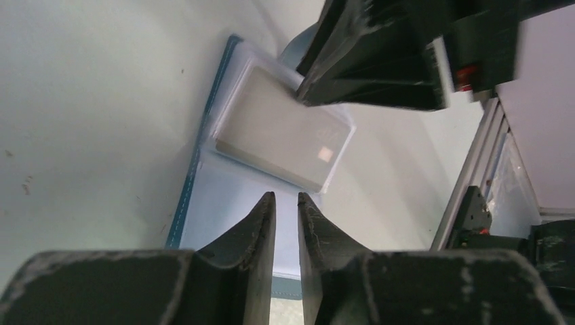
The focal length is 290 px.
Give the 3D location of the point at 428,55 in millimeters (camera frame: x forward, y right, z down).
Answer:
(116, 56, -43)

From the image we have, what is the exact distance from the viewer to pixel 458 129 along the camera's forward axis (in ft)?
1.31

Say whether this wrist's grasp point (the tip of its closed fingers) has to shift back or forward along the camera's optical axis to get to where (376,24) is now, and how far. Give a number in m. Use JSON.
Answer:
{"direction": "back", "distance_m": 0.039}

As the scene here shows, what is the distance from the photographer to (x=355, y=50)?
0.414ft

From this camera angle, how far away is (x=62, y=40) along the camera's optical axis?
0.14 m

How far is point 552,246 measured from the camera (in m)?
0.27

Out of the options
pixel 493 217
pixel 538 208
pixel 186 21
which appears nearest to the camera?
pixel 186 21

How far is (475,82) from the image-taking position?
11.8 centimetres

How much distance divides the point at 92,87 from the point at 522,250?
0.40 m

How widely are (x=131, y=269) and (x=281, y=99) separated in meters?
0.15

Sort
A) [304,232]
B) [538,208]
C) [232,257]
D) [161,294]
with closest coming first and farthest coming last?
1. [161,294]
2. [232,257]
3. [304,232]
4. [538,208]

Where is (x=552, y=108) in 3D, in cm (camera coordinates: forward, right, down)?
(47.3, 43.1, -9.0)

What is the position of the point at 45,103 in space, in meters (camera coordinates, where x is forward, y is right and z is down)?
(0.132, -0.111, -0.028)

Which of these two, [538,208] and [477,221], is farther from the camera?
[538,208]

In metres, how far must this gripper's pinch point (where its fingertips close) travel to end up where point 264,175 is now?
0.04

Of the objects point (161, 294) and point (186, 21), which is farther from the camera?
point (186, 21)

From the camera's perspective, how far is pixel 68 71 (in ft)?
0.45

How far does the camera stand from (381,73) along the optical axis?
0.442ft

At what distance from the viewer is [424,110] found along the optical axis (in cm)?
14.7

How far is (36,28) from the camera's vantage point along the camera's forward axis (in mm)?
133

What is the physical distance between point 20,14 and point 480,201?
1.565ft

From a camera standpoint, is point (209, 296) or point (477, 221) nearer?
point (209, 296)

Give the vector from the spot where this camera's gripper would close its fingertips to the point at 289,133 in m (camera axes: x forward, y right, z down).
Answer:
(0.036, 0.002, -0.037)

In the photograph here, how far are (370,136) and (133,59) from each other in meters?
0.20

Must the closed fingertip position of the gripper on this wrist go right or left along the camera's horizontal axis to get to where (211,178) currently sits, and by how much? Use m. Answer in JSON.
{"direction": "left", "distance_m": 0.045}

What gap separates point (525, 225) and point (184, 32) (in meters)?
0.63

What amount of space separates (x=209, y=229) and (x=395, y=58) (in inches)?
5.32
